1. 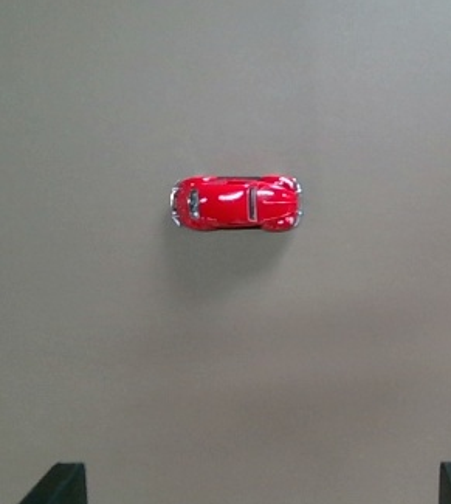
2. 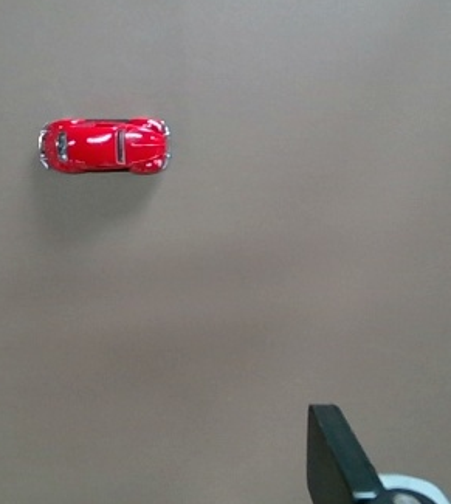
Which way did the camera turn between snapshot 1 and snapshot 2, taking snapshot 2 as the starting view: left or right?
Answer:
left
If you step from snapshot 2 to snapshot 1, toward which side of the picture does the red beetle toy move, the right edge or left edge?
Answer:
right edge
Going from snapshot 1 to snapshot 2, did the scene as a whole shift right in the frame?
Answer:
no
